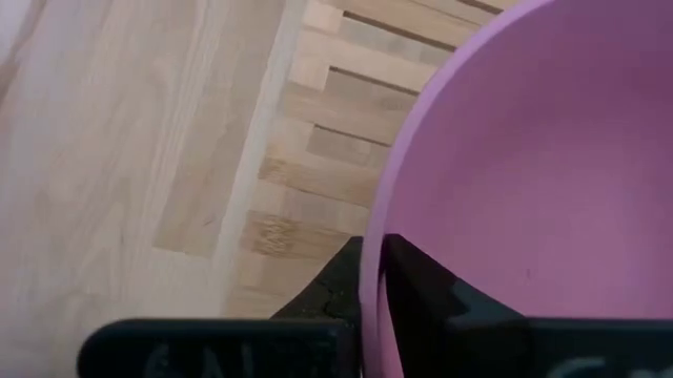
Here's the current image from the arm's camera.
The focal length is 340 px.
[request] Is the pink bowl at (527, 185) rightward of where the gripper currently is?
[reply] yes
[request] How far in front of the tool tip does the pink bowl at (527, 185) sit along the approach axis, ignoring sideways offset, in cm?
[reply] 4.2
